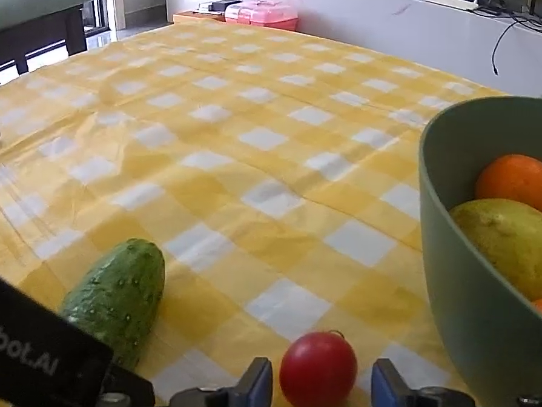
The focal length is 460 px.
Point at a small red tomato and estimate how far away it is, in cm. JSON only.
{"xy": [318, 370], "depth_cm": 15.2}
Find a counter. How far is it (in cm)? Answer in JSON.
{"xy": [270, 168], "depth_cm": 29.2}
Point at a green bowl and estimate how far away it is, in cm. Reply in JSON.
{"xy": [482, 314], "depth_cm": 12.1}
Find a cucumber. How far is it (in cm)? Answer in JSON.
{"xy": [117, 299], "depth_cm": 16.3}
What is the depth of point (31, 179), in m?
0.276
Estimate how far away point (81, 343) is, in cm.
8.2
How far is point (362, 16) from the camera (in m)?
1.663
